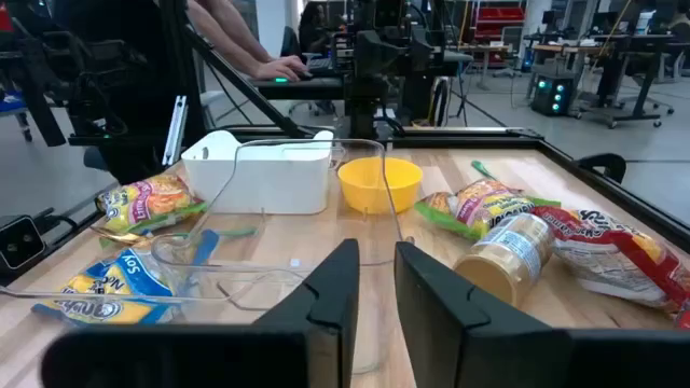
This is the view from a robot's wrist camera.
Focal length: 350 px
### distance the surface at [571, 144] and the surface at [173, 301]
A rough figure will do.
Between the surface at [571, 144] and the surface at [173, 301], the distance is 402 centimeters.

### From the viewpoint of this shot, is the surface at [571, 144] under 200 centimeters away? Reply YES or NO.
NO

### Find the real distance, not the image one, between the surface at [636, 26] and the surface at [162, 60]. A rough figure will do.
The actual distance between the surface at [636, 26] and the surface at [162, 60] is close to 509 centimeters.

### Check whether the distance from the camera to the surface at [636, 26] is below 700 centimeters. Reply YES or NO.
YES

### Compare the depth of the surface at [187, 233] and the surface at [173, 301]; which is closer to the camera?
Of the two, the surface at [187, 233] and the surface at [173, 301], the one nearest the camera is the surface at [173, 301].

### So how far away from us is the surface at [162, 60] in this picture? A rough figure will do.
Relative to the camera, the surface at [162, 60] sits at a depth of 72 centimeters.

### Depth check: which is nearer the camera, the surface at [326, 285] or the surface at [409, 29]?
The surface at [326, 285] and the surface at [409, 29] differ in depth, and the closer of them is the surface at [326, 285].

### what is distance between the surface at [187, 233] and the surface at [409, 29]
A rough figure will do.
The direct distance between the surface at [187, 233] and the surface at [409, 29] works out to 44 centimeters.

